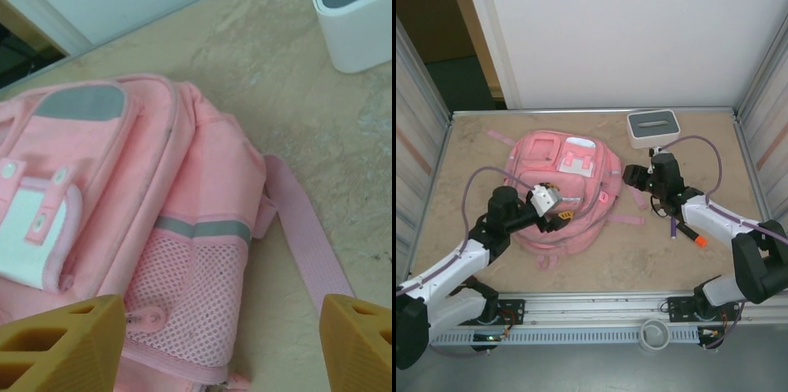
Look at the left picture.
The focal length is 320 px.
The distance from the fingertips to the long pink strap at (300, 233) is 5.6 inches.
